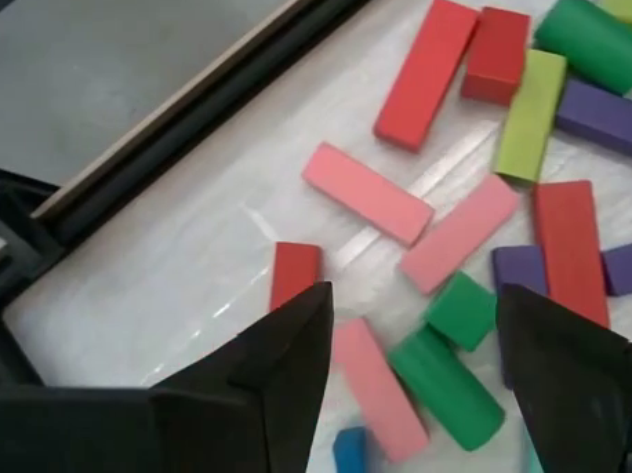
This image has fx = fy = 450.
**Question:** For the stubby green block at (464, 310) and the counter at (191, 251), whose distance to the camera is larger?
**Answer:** the counter

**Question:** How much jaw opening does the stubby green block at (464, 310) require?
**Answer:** about 3.1 cm

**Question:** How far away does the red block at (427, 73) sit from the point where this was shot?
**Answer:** about 25.8 cm

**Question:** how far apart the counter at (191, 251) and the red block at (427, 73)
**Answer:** about 17.6 cm

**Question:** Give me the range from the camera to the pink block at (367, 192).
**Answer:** about 25.1 cm

